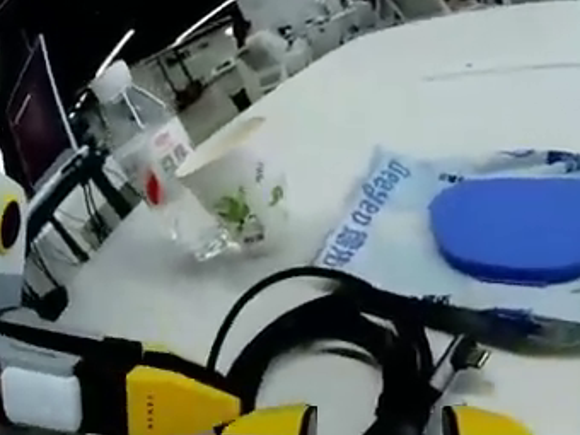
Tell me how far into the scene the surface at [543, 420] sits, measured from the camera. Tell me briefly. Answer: That's 85 mm.
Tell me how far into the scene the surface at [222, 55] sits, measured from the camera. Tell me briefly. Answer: That's 5312 mm.
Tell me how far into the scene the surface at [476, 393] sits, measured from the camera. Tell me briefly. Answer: That's 108 mm.
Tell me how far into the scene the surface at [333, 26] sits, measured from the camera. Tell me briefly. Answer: That's 3048 mm.
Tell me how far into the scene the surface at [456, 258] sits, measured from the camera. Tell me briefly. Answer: That's 151 mm.
